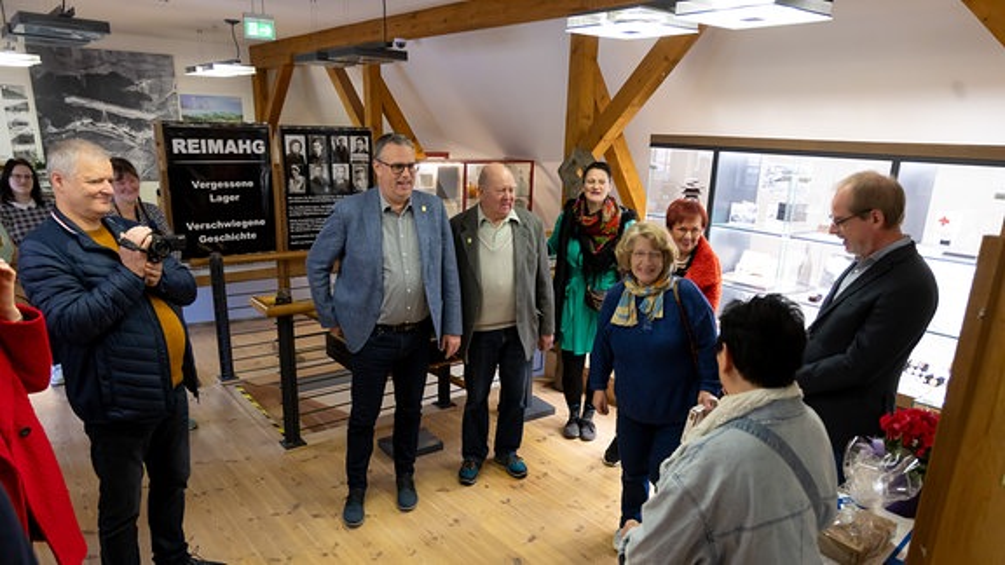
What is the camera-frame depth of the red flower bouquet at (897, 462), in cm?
174.4
